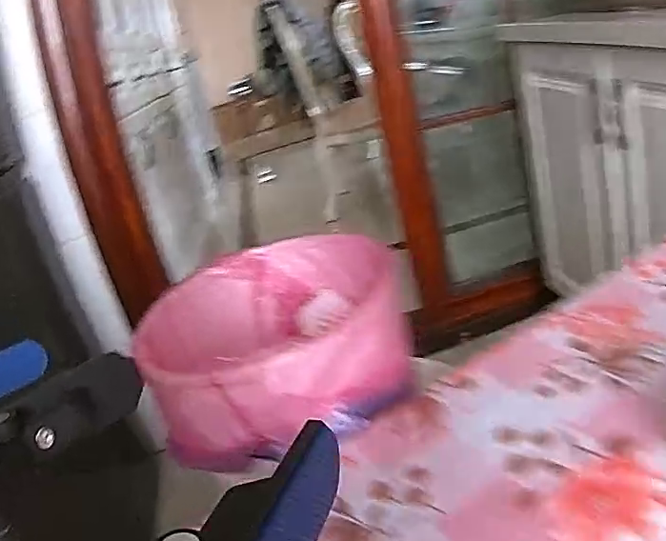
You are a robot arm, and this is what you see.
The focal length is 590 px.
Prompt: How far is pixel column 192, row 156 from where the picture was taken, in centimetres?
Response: It's roughly 302.8 cm from the lens.

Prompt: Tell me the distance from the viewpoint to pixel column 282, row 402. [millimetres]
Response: Its depth is about 388 mm.

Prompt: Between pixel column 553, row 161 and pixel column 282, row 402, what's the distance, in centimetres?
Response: Close to 101.8 cm.

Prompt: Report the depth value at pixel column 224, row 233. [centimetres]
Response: Close to 310.1 cm.

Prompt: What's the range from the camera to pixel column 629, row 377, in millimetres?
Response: It's about 358 mm away.

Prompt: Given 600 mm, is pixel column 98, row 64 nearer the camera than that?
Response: no

